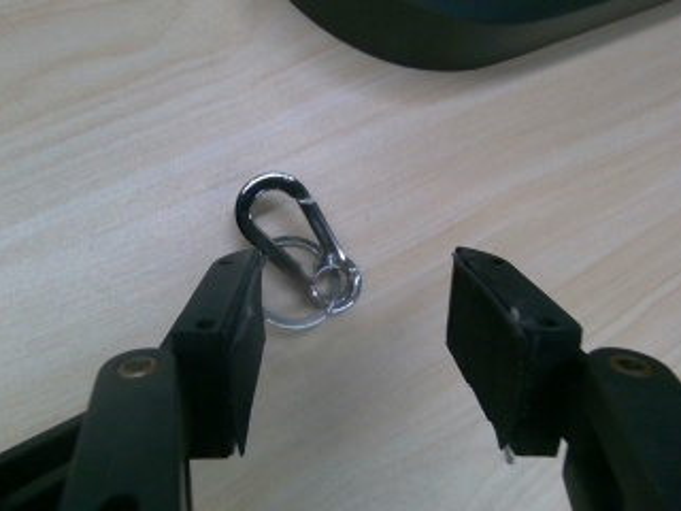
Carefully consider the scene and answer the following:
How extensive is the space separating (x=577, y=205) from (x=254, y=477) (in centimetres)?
15.5

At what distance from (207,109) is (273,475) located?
11.6 cm

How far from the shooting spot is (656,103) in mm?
207

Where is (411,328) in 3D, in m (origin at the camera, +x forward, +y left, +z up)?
(0.157, -0.024, -0.025)

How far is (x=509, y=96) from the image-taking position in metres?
0.183

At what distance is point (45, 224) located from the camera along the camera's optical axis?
0.127 m

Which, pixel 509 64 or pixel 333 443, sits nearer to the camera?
pixel 333 443

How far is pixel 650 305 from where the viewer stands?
0.190 metres

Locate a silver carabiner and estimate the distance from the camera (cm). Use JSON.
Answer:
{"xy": [279, 218], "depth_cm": 14.9}

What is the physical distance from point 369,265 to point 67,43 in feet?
0.383

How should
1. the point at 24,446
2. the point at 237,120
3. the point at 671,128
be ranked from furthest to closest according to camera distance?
the point at 671,128, the point at 237,120, the point at 24,446

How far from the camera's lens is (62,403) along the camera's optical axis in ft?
0.402

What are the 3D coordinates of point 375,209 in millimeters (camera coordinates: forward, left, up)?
(159, -12, 16)

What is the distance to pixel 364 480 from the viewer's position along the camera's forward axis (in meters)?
0.145

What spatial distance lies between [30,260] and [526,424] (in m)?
0.130

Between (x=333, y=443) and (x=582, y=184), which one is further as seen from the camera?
(x=582, y=184)

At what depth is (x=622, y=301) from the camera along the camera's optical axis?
0.186 meters

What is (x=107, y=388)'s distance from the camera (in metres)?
0.061
